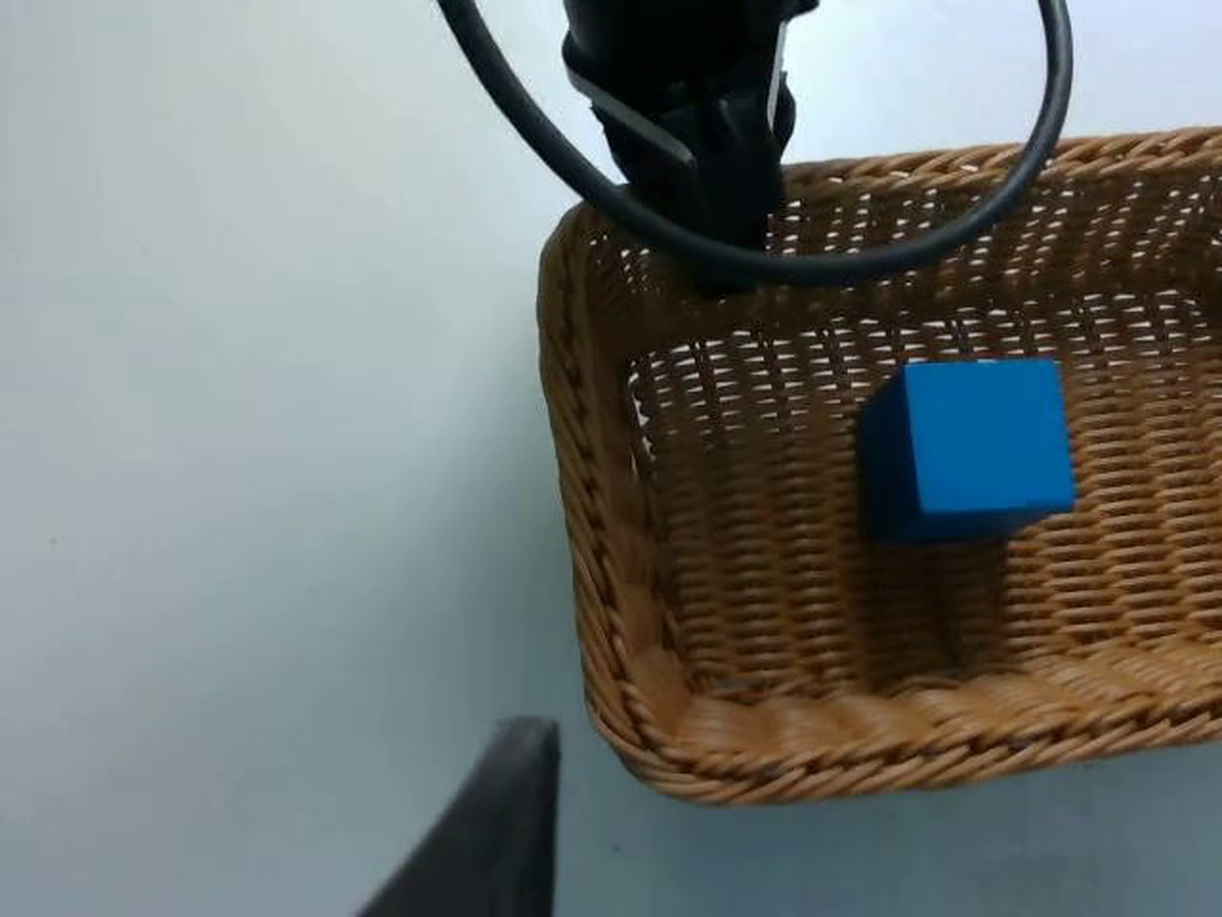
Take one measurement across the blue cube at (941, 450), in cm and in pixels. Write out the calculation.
Physical size ≈ 7.3 cm
Edge pixels: (860, 460), (1068, 435)
Size in pixels = √((1068 - 860)² + (460 - 435)²) = 209 px
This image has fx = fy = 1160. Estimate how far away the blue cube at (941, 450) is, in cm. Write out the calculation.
Depth = focal length × physical size / size in pixels = 1160 × 7.3 / 209 = 40.5 cm
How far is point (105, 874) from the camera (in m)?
0.39
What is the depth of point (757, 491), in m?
0.44
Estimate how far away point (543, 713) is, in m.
0.42
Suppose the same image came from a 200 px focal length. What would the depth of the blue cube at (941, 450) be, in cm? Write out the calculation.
Depth = focal length × physical size / size in pixels = 200 × 7.3 / 209 = 7.0 cm
